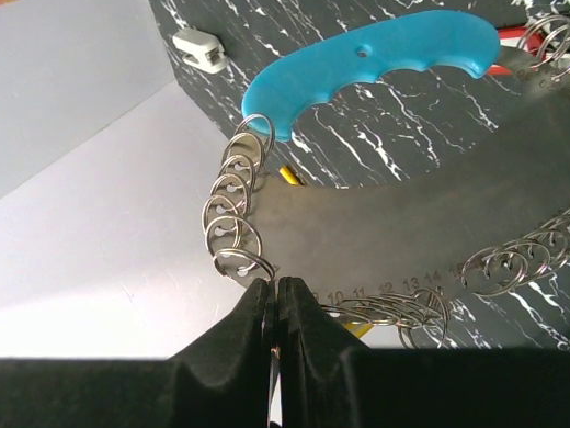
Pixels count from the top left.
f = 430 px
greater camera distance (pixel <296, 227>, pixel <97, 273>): pixel <97, 273>
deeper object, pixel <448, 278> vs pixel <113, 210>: pixel <113, 210>
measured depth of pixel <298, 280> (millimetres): 134
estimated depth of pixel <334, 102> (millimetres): 394
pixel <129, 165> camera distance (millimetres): 824
